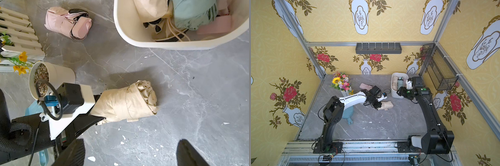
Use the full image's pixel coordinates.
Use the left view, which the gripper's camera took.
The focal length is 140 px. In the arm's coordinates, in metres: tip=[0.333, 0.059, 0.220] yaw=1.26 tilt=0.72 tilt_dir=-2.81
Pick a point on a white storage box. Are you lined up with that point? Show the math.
White storage box: at (119, 4)
Spot straight below the gripper: (179, 103)
Offset right in the image ≈ -0.056 m
Offset up in the image ≈ 0.142 m
Image right, in the arm's axes = (cos(yaw), sin(yaw)) = (cos(1.26), sin(1.26)) = (0.306, 0.952)
Image up, in the arm's axes = (-sin(yaw), cos(yaw)) = (-0.952, 0.306)
Move = offset right * image right + offset up * image up = -0.056 * (0.306, 0.952) + 0.142 * (-0.952, 0.306) = (-0.152, -0.010) m
Target = tip + move = (0.333, 0.059) + (-0.152, -0.010) = (0.181, 0.049) m
Distance to move = sqrt((-0.152)^2 + (-0.010)^2) = 0.152 m
Lined up (within 0.02 m)? 0.152 >= 0.02, so no
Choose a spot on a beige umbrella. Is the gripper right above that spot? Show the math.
Beige umbrella: at (129, 101)
Spot straight below the gripper: (179, 103)
Offset right in the image ≈ -0.081 m
Offset up in the image ≈ 0.003 m
Image right, in the arm's axes = (cos(yaw), sin(yaw)) = (cos(1.26), sin(1.26)) = (0.306, 0.952)
Image up, in the arm's axes = (-sin(yaw), cos(yaw)) = (-0.952, 0.306)
Move = offset right * image right + offset up * image up = -0.081 * (0.306, 0.952) + 0.003 * (-0.952, 0.306) = (-0.028, -0.076) m
Target = tip + move = (0.333, 0.059) + (-0.028, -0.076) = (0.305, -0.017) m
Distance to move = sqrt((-0.028)^2 + (-0.076)^2) = 0.081 m
Lined up (within 0.02 m)? 0.081 >= 0.02, so no
